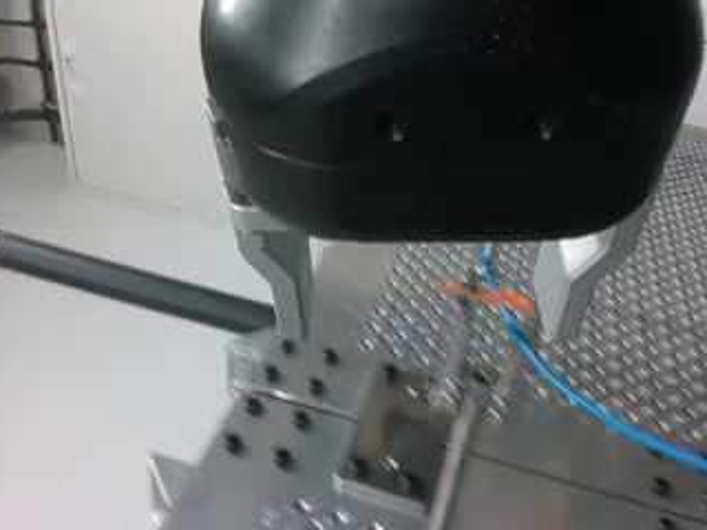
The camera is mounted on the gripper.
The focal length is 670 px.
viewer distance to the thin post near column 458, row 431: 41 centimeters
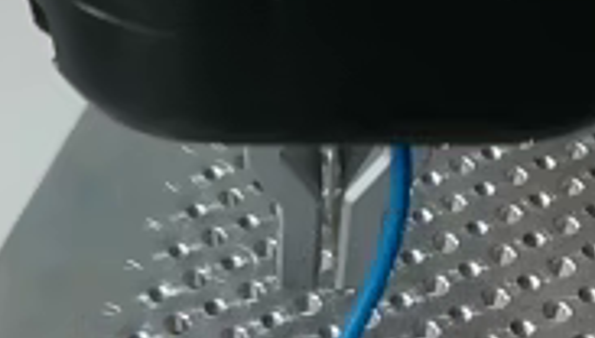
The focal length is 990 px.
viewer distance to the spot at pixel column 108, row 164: 37 centimeters
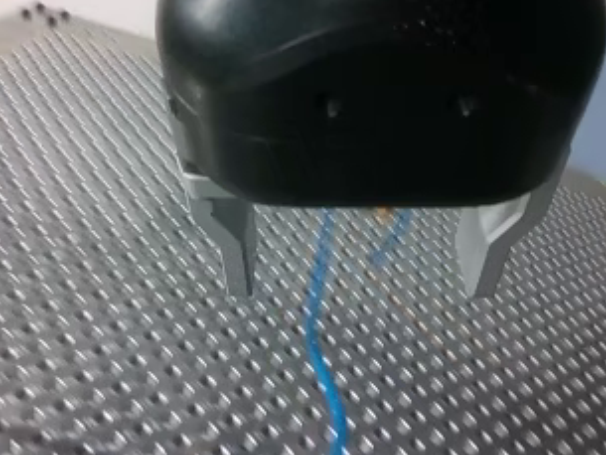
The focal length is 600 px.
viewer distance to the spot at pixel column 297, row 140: 9 centimeters
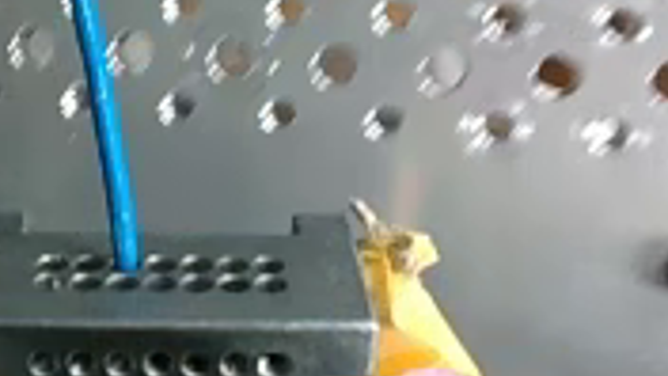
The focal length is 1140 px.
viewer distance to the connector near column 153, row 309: 11 centimeters
